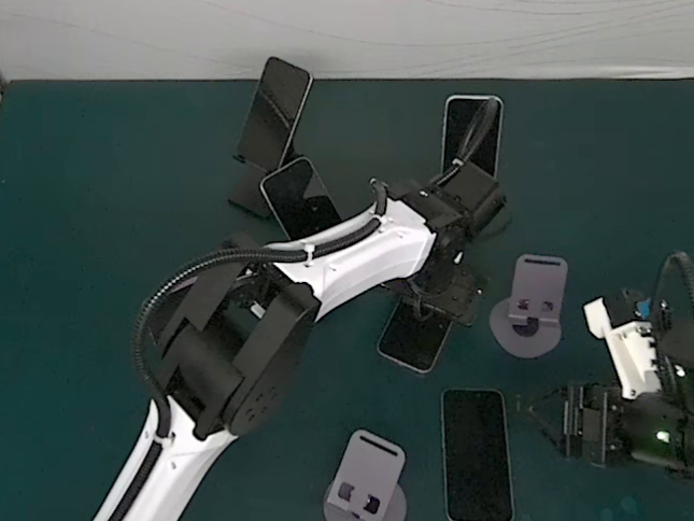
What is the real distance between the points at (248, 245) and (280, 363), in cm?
9.8
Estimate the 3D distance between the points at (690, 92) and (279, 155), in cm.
68.4
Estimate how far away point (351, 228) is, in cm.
66.8
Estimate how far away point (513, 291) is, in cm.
91.6
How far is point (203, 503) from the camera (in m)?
0.65
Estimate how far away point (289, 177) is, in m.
0.95
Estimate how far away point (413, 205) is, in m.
0.74
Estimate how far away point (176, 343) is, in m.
0.60
